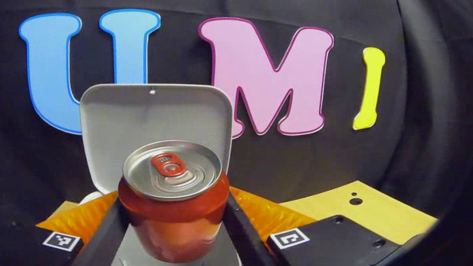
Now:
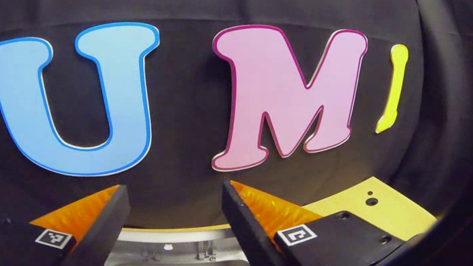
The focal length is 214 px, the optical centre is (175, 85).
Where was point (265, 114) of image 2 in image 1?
[239, 89]
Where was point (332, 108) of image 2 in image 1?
[301, 93]
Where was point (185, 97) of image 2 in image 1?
[175, 68]
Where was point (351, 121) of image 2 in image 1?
[323, 110]
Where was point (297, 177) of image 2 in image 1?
[276, 165]
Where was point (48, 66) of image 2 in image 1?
[75, 36]
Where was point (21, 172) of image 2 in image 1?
[25, 135]
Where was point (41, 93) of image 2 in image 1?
[66, 55]
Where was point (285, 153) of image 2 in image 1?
[260, 130]
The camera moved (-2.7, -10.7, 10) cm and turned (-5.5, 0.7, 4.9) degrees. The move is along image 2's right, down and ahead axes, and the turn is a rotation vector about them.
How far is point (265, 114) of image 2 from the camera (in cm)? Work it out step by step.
Same point in image 1: (239, 89)
Lens distortion: too large to triangulate
Depth by eye: about 36.4 cm
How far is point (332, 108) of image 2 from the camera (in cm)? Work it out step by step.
Same point in image 1: (301, 93)
Lens distortion: too large to triangulate
Depth by eye: about 36.8 cm
